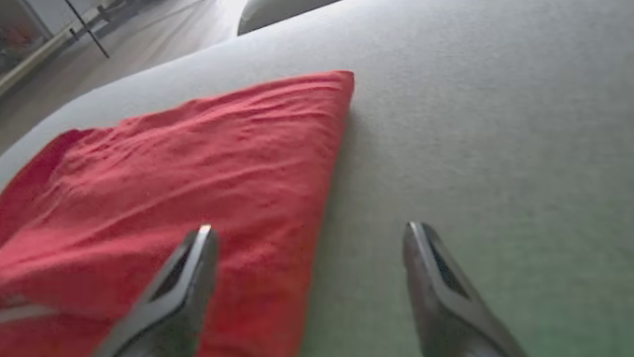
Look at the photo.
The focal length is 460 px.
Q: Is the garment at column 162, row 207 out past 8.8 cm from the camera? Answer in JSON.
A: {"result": true}
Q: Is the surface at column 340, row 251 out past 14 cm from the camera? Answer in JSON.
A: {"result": true}
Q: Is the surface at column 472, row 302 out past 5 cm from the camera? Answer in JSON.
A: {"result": true}
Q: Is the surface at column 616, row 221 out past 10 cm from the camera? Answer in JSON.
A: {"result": true}
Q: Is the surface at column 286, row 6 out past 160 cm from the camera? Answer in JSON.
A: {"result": false}
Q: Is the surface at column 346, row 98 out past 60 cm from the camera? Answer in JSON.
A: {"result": false}
